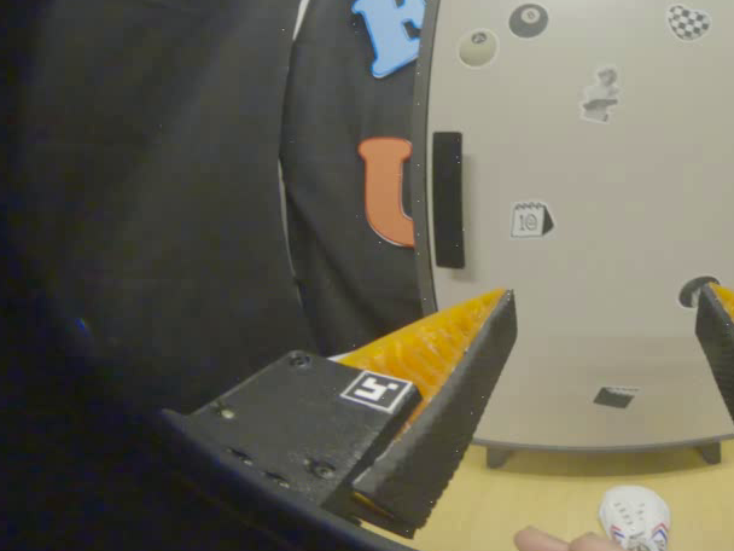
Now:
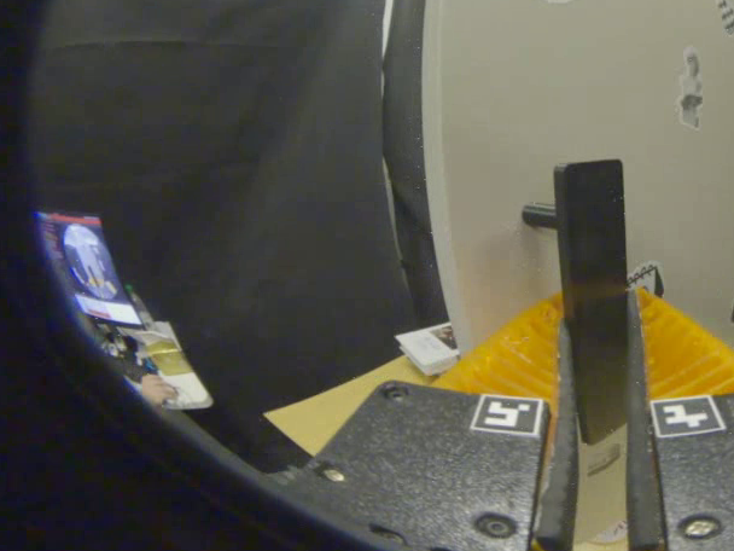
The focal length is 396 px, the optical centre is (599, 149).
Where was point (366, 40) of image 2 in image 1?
[280, 21]
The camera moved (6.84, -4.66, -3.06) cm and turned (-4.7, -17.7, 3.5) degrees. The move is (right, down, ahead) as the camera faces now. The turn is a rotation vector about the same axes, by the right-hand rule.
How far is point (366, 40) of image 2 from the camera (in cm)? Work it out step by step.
Match in image 1: (280, 21)
Lens distortion: too large to triangulate
Estimated depth ≈ 93.8 cm
